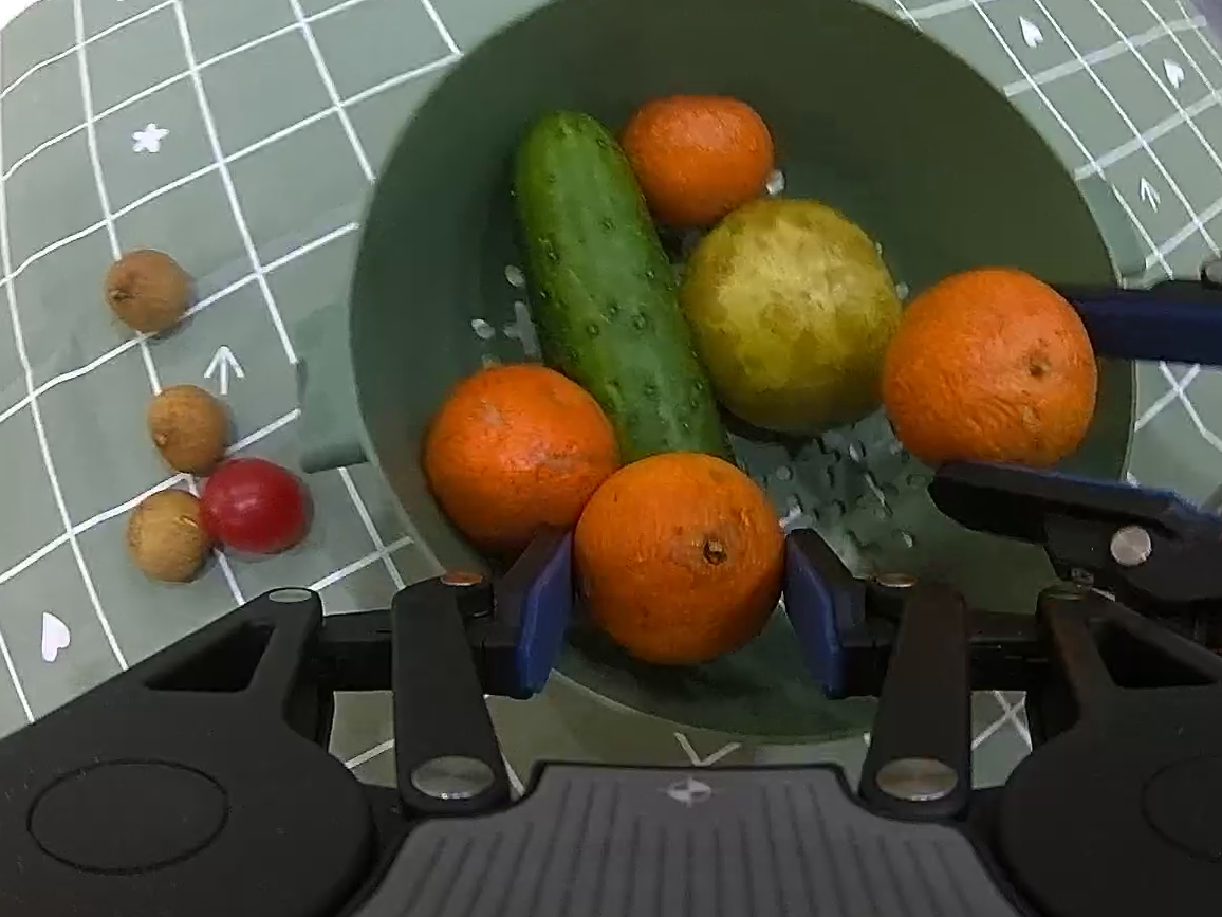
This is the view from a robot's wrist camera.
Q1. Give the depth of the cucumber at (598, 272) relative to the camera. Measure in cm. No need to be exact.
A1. Approximately 20 centimetres

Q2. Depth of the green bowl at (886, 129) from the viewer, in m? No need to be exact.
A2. Approximately 0.24 metres

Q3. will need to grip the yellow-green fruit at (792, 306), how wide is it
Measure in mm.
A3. Approximately 56 millimetres

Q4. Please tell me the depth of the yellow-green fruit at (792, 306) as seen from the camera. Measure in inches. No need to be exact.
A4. Approximately 8 inches

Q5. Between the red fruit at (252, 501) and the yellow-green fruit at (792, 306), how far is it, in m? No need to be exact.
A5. Approximately 0.15 metres

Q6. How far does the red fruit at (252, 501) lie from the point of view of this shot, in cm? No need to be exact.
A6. Approximately 19 centimetres

